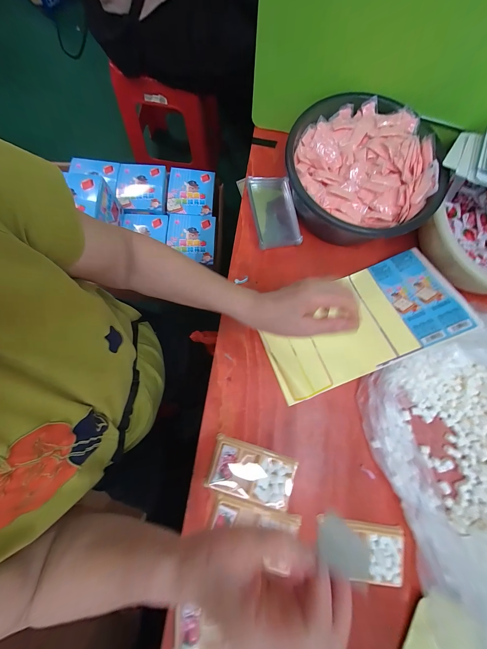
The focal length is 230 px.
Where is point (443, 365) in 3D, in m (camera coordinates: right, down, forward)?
(0.339, 0.070, 0.393)

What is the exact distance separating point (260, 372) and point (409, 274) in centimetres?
32.6

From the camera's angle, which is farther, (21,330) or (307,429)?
(307,429)

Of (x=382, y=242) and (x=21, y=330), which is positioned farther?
(x=382, y=242)

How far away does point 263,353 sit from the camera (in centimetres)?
41.3

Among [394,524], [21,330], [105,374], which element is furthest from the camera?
[394,524]

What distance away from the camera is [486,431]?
0.389m

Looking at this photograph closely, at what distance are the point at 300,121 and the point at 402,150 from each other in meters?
0.178

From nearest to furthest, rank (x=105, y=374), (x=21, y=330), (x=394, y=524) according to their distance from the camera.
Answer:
(x=21, y=330), (x=105, y=374), (x=394, y=524)

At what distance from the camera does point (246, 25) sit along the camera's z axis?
0.607 m

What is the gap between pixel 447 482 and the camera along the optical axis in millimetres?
389

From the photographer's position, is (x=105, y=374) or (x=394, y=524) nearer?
(x=105, y=374)

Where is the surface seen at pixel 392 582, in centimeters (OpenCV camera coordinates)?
(22.5, 39.0, 35.2)

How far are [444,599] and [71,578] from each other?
510 mm

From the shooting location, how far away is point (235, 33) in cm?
62.7

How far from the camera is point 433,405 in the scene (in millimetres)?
403

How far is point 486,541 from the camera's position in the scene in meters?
0.343

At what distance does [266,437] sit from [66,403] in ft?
0.933

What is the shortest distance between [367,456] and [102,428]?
410mm

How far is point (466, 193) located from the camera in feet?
1.421

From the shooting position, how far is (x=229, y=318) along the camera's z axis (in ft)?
1.336

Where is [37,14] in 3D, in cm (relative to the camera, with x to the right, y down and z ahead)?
(-119.3, -179.7, 134.7)

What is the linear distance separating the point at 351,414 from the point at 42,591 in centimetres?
43.9
